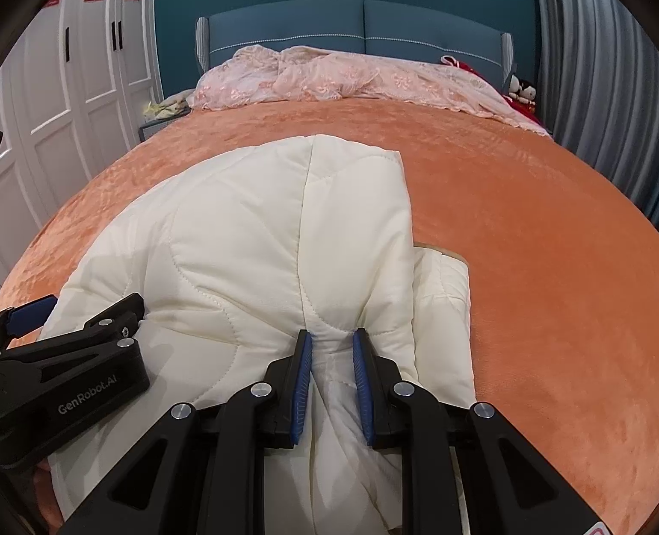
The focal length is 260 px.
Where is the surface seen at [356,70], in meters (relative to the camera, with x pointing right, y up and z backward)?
(0.111, 0.841, -0.895)

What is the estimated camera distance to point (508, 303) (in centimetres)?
17.7

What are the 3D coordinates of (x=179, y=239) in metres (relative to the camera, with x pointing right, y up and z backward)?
(-0.076, 0.015, -0.119)

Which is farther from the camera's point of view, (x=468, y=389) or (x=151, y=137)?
(x=151, y=137)

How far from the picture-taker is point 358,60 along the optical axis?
0.917 metres

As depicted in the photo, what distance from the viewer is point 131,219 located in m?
0.137

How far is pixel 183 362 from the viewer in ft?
0.315

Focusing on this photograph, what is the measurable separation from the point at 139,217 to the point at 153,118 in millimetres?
1759

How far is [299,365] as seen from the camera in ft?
0.287

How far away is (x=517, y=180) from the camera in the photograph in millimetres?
369

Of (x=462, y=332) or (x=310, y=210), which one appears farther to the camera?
(x=310, y=210)

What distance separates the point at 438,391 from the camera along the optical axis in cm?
8.9

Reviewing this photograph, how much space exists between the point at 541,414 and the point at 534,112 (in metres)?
2.211

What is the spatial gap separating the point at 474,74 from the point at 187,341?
66.80 inches

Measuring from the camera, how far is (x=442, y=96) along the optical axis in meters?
0.912

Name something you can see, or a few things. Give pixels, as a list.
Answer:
- crumpled pink lace cloth (332,81)
- grey curtain (610,94)
- blue headboard (362,26)

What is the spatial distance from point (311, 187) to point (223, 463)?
12.5 centimetres

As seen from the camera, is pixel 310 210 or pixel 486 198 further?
pixel 486 198
